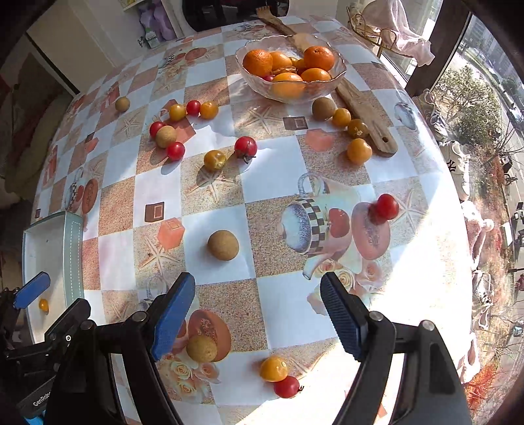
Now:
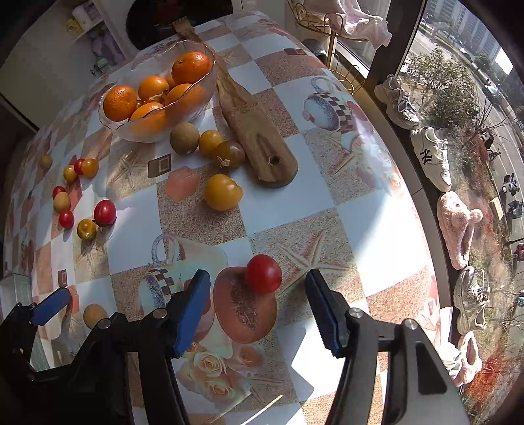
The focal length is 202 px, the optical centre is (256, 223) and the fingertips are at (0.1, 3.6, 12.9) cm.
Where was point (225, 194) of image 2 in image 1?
[363, 153]
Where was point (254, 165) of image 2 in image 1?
[373, 139]
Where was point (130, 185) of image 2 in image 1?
[266, 131]
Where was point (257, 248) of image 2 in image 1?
[378, 192]
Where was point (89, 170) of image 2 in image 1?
[210, 111]
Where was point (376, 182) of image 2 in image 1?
[438, 167]
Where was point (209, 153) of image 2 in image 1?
[342, 124]
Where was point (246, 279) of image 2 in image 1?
[375, 210]
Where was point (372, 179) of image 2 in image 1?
[436, 165]
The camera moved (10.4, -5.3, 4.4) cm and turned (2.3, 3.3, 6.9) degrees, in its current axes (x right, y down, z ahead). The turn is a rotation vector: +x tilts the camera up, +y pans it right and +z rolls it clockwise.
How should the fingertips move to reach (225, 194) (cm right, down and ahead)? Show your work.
Match in image 1: (363, 153)
Lens distortion: too large to triangulate
Estimated depth ≈ 12.5 cm
Right of the camera = (x − centre x) × depth / focal length = (225 − 256) × 12.5 / 202 = -1.9 cm
Down from the camera = (y − centre y) × depth / focal length = (194 − 223) × 12.5 / 202 = -1.8 cm
From the fingertips = (right, down, depth) − fingertips = (-1.9, -1.8, 12.5) − (0.1, 3.6, 12.9) = (-2.0, -5.4, -0.4) cm
Would the fingertips close on that exact spot? no
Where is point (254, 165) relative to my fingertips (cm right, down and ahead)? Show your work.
Match in image 1: (373, 139)
Lens distortion: too large to triangulate
Estimated depth ≈ 14.0 cm
Right of the camera = (x − centre x) × depth / focal length = (254 − 256) × 14.0 / 202 = -0.1 cm
Down from the camera = (y − centre y) × depth / focal length = (165 − 223) × 14.0 / 202 = -4.0 cm
From the fingertips = (right, down, depth) − fingertips = (-0.1, -4.0, 14.0) − (0.1, 3.6, 12.9) = (-0.2, -7.6, 1.1) cm
Would the fingertips close on that exact spot? no
